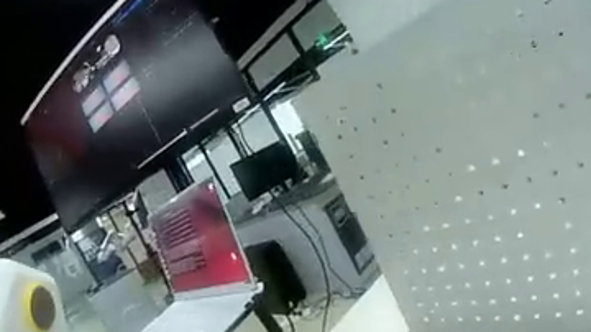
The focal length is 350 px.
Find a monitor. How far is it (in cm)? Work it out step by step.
Position in the image: (266, 168)
Edge pixels: (257, 150), (273, 188)
Apparent size = √((273 - 257)² + (188 - 150)²) = 41 px
Actual size ≈ 35.6 cm
Depth = focal length × actual size / apparent size = 350 × 35.6 / 41 = 303.9 cm
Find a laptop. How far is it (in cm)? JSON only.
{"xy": [212, 283], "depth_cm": 75.9}
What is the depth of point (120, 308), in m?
3.85
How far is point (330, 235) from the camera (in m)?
2.55
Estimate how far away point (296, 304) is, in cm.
258.7
